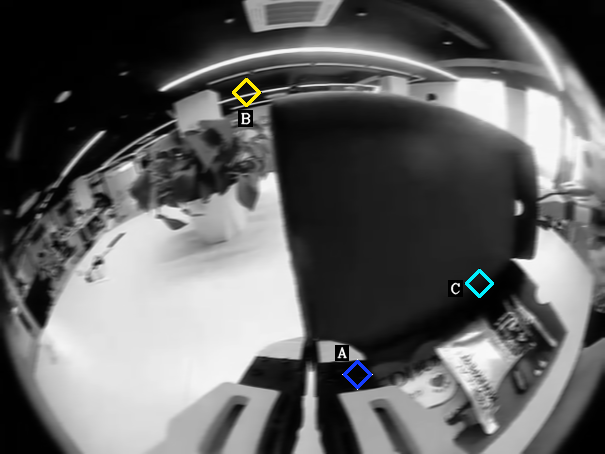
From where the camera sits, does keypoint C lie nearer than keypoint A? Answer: Nope.
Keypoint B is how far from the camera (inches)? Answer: Roughly 176.0 inches.
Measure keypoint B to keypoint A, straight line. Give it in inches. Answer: Roughly 266.5 inches.
